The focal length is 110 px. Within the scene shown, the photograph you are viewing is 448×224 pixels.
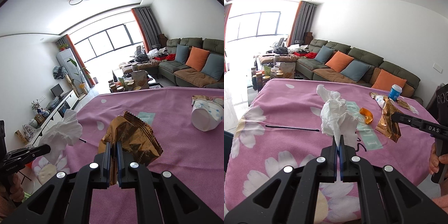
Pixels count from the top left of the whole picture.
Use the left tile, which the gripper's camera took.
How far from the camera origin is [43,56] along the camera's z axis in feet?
7.372

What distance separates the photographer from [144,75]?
1004 millimetres

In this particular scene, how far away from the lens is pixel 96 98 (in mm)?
478

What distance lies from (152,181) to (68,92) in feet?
9.920

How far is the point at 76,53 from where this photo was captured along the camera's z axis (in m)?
3.040

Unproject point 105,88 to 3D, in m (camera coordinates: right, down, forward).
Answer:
(-0.186, -0.674, 3.011)

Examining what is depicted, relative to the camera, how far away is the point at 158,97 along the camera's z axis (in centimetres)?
29.2

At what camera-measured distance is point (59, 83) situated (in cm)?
277.6

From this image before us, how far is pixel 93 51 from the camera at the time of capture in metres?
4.189

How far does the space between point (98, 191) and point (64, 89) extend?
126.69 inches

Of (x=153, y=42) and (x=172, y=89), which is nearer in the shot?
(x=172, y=89)

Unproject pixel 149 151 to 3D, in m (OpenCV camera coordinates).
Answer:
(0.043, 0.045, 0.110)

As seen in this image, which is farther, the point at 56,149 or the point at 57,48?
the point at 57,48

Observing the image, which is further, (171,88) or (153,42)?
(153,42)

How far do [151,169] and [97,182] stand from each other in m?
0.114

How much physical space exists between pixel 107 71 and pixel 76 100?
7.586 feet

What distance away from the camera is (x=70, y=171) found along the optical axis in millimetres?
192
